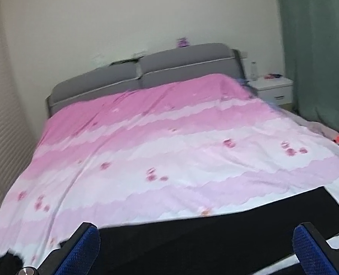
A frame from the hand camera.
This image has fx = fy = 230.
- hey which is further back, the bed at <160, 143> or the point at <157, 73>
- Farther: the point at <157, 73>
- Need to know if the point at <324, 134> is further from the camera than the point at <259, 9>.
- no
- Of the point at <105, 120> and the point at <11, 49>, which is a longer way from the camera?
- The point at <11, 49> is further.
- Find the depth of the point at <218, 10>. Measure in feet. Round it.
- 7 ft.
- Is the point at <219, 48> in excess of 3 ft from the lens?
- yes
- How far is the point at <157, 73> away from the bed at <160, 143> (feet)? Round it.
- approx 4 ft
